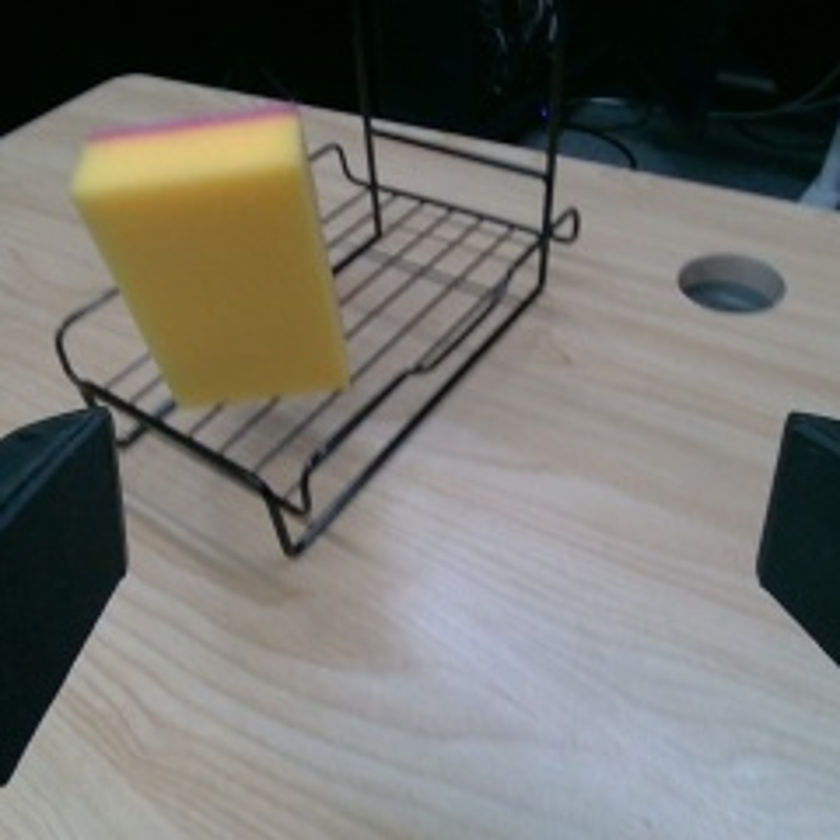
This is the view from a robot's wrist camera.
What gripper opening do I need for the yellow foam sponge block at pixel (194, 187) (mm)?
Maybe 69 millimeters.
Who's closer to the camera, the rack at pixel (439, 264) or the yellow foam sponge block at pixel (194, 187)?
It looks like the yellow foam sponge block is nearer.
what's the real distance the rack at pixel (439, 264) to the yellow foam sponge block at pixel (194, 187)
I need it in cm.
That's roughly 21.2 centimeters.
